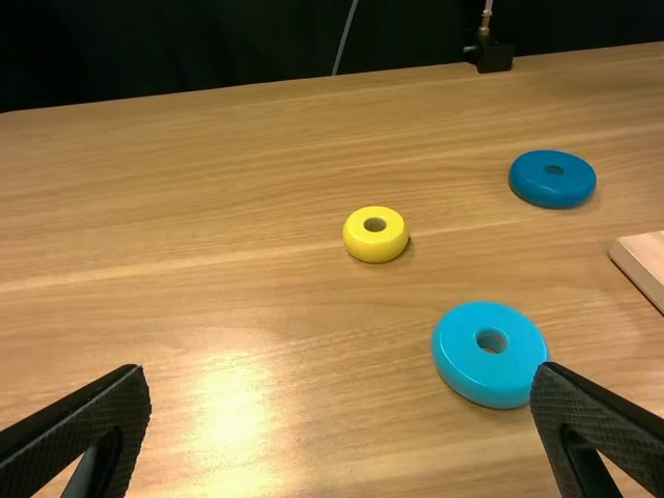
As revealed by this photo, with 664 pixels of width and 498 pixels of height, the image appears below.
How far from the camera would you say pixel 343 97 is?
516 mm

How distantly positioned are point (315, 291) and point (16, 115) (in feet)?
1.734

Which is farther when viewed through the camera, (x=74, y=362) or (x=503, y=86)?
(x=503, y=86)

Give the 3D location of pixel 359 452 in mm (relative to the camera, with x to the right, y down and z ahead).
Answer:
(12, 102, 199)

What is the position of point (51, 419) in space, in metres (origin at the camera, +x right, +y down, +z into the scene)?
(-0.045, 0.027, 0.064)

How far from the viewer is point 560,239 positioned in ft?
0.993

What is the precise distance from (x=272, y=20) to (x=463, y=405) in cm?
63.7

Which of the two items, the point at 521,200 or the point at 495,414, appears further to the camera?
the point at 521,200

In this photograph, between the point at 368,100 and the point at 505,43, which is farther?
the point at 505,43

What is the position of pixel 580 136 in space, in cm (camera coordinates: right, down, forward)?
(25.0, -11.3, 41.1)

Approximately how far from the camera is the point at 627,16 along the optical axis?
67.3 centimetres

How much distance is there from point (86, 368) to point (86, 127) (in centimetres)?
37.2

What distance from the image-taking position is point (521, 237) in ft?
1.008

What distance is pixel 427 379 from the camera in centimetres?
22.6

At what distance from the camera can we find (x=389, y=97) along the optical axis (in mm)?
508

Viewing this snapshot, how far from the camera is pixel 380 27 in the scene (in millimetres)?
646

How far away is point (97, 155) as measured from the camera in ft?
1.453

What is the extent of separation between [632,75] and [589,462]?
0.618 metres

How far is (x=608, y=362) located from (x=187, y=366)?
24.3cm

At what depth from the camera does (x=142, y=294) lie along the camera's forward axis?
28.7cm

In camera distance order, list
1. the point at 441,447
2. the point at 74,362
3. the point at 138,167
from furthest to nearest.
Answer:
the point at 138,167
the point at 74,362
the point at 441,447

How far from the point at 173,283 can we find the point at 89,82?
0.540m

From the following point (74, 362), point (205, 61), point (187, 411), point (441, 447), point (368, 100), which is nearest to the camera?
point (441, 447)
